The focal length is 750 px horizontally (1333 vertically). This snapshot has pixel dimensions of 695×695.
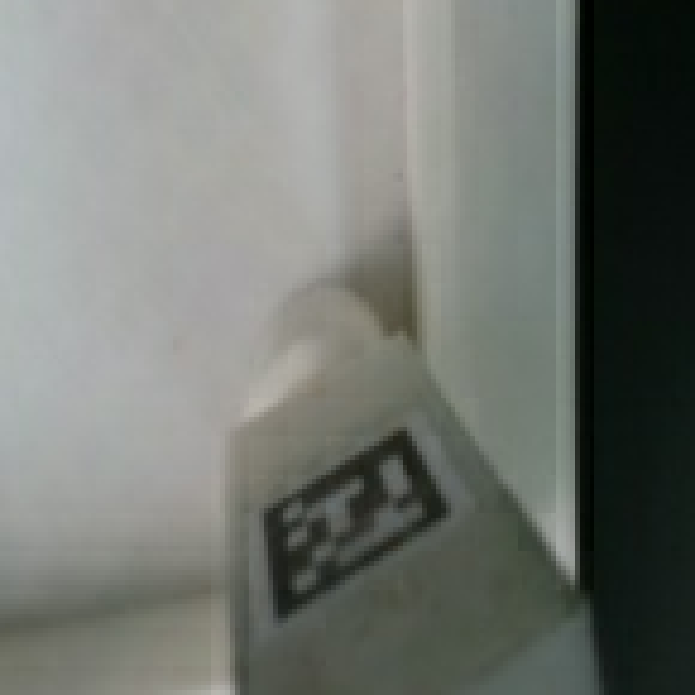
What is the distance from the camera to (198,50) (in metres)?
0.150

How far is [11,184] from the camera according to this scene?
6.02 inches

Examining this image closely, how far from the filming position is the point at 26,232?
154 mm

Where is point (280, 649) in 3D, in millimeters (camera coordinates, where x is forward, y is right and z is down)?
(94, -8, 21)

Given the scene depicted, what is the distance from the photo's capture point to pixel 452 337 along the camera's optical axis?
5.19 inches

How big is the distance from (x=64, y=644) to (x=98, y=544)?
0.043 ft

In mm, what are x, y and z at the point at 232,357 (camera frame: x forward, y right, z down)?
(158, -24, 1)

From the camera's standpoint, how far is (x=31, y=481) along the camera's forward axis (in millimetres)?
161

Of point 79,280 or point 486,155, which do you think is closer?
point 486,155

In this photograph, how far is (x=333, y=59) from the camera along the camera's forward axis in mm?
150

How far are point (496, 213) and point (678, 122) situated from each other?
5.2 centimetres

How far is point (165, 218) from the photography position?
154 millimetres

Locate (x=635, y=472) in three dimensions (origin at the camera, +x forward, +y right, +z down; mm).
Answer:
(165, 64, 16)

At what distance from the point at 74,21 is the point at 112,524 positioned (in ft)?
0.187

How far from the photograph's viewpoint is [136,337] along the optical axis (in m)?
0.157

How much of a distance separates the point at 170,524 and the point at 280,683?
0.257 feet

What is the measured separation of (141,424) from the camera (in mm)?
160

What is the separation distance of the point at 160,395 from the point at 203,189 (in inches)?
1.02

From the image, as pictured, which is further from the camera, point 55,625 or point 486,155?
point 55,625

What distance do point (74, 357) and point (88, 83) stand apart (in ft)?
0.101
